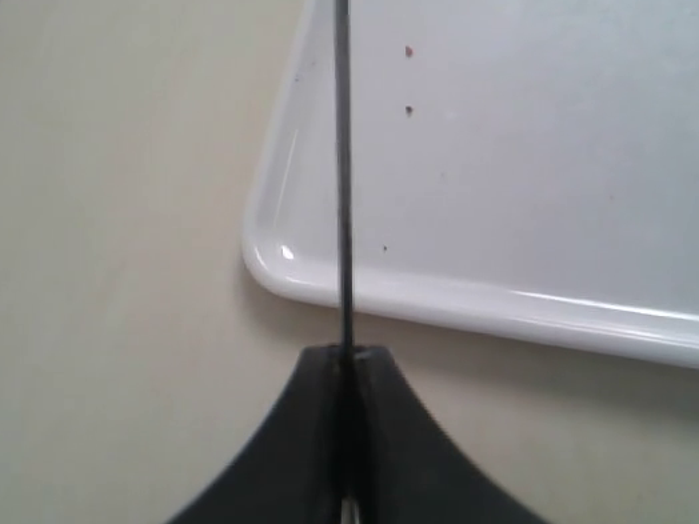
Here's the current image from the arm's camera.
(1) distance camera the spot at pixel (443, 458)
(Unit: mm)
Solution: 81 mm, roughly.
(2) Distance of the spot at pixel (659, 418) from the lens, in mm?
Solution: It's about 207 mm away.
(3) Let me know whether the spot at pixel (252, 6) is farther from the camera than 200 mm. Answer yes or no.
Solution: Yes
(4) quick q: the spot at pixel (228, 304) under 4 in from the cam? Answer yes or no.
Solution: No
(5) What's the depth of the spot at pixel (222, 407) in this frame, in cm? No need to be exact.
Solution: 26 cm or so.
